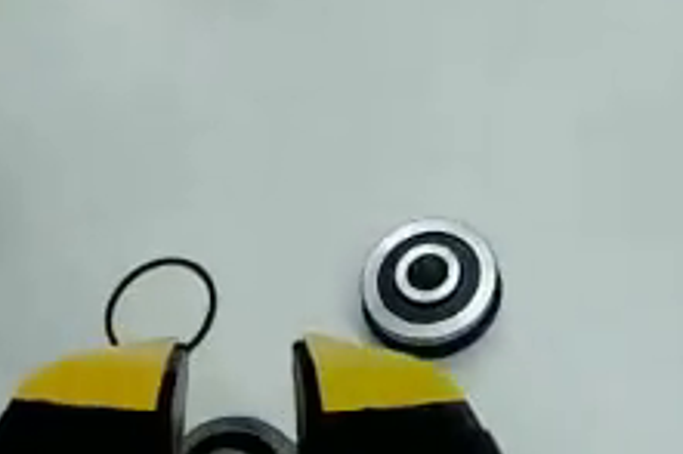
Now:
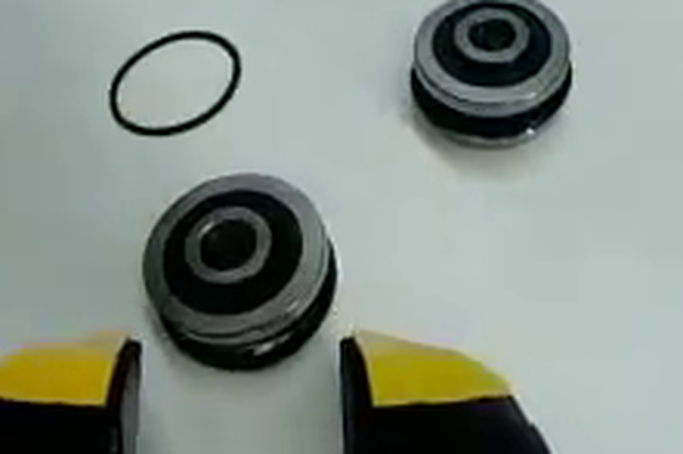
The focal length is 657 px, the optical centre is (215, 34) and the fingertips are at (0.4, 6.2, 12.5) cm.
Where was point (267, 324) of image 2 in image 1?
out of view
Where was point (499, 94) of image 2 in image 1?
[439, 326]
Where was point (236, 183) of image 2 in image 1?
[226, 425]
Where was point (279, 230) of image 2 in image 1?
out of view
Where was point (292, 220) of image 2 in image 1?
out of view
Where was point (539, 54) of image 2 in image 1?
[472, 284]
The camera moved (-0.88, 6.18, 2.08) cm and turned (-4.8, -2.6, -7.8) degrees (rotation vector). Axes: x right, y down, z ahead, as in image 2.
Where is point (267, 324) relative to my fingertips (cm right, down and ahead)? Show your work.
In image 1: out of view, so can't triangulate
Estimated depth: about 12.4 cm
Right of the camera: about 1.0 cm
Down from the camera: about 5.9 cm
Offset = (right, down, depth) - fingertips = (1.0, 5.9, 12.4) - (0.4, 6.2, 12.5) = (0.6, -0.3, -0.1) cm
Would the fingertips close on that exact spot? yes
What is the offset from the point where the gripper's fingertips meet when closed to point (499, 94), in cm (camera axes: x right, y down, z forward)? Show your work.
In image 1: (439, 326)
Lens distortion: too large to triangulate
Estimated depth: about 14.6 cm
Right of the camera: about 6.8 cm
Down from the camera: about 1.4 cm
Offset = (right, down, depth) - fingertips = (6.8, 1.4, 14.6) - (0.4, 6.2, 12.5) = (6.4, -4.8, 2.1) cm
Would the fingertips close on that exact spot? no
